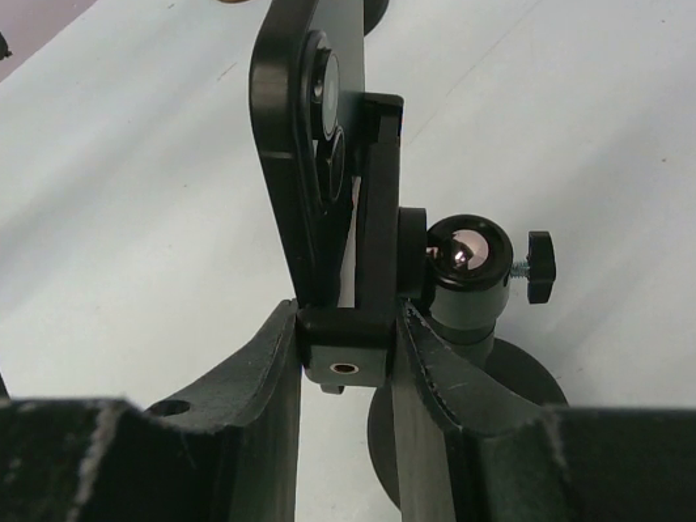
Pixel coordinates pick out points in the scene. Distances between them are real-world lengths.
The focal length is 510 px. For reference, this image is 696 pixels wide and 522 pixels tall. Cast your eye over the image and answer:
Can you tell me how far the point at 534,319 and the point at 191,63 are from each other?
0.403 m

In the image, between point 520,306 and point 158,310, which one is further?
point 158,310

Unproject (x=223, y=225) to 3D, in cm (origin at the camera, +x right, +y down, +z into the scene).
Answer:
(-10.0, -2.8, 41.2)

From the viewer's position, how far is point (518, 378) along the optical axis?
0.291m

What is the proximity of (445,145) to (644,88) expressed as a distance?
0.141 metres

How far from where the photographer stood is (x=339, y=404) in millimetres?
327

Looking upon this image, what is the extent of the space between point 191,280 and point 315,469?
174 mm

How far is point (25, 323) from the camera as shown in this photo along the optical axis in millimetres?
433

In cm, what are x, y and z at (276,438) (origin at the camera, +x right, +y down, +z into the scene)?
(-1.2, 2.9, 8.3)

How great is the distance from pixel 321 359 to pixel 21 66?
2.128 ft

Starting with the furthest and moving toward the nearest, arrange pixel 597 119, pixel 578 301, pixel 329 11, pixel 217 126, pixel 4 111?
pixel 4 111, pixel 217 126, pixel 597 119, pixel 578 301, pixel 329 11

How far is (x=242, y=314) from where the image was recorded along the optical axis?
37.4cm

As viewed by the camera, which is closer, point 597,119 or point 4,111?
point 597,119

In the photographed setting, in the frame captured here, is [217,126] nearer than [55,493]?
No

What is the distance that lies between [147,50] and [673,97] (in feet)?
1.589

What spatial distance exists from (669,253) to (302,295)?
0.271 meters

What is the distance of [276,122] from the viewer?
8.6cm

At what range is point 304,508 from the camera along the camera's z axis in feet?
1.016

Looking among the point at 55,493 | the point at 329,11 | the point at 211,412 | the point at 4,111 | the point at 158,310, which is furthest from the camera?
the point at 4,111

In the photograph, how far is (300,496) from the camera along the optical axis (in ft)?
1.027

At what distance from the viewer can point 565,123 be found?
0.357 meters

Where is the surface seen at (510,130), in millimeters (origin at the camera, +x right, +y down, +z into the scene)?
(118, -95, 368)

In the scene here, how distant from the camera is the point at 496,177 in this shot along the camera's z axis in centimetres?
35.7
